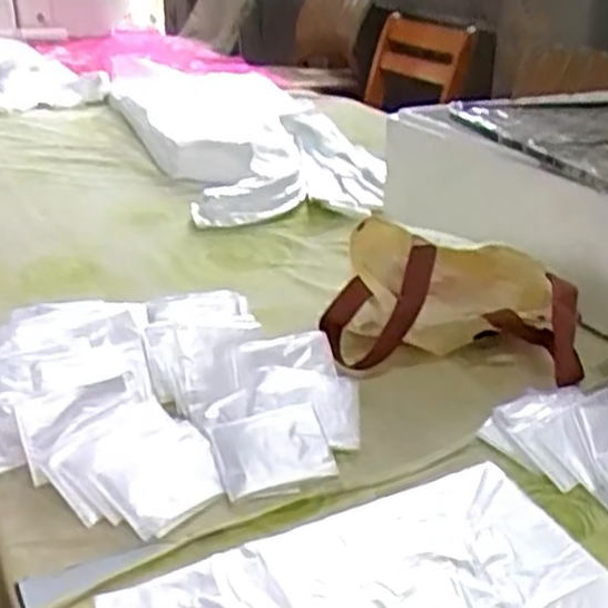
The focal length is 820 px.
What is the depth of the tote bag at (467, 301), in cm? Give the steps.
Opposite edges: (320, 316), (575, 335)
Physical size ≈ 23.6 cm
Size in the image = sqrt((575 - 320)^2 + (335 - 316)^2) = 256 px
Distance from the camera = focal length * physical size / size in the image = 820 * 23.6 / 256 = 75.6 cm
